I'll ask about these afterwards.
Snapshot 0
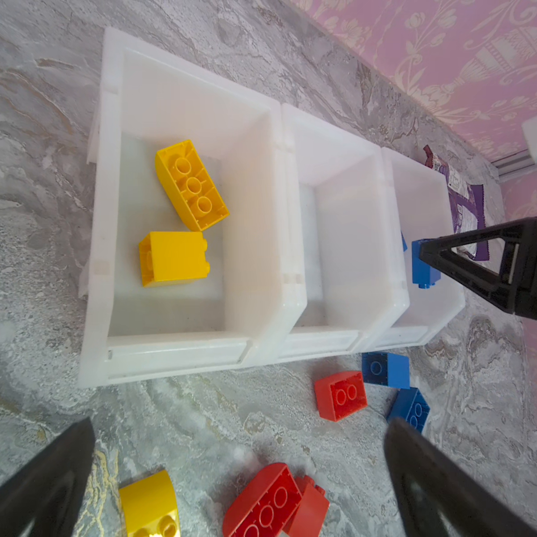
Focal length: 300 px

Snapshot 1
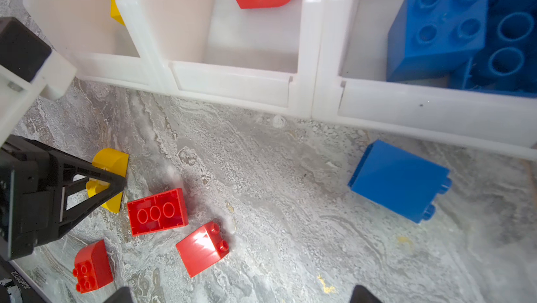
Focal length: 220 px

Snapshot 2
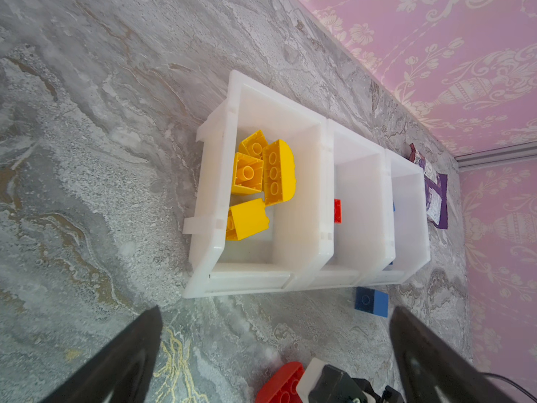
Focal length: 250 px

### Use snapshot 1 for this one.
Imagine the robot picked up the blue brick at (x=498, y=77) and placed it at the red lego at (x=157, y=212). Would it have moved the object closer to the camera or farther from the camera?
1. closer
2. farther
2

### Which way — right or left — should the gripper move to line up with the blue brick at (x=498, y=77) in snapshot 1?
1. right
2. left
1

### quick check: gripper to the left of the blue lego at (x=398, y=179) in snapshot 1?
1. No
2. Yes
2

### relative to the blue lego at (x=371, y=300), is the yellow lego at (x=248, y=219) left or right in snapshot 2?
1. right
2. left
2

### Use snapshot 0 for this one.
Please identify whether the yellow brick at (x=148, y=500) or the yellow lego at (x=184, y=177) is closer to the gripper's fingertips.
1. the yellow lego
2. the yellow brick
2

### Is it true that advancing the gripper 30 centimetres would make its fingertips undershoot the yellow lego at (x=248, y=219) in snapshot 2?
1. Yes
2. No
2

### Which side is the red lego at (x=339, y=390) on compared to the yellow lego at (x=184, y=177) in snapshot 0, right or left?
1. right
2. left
1

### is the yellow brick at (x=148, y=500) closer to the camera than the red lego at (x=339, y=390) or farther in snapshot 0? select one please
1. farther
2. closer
2

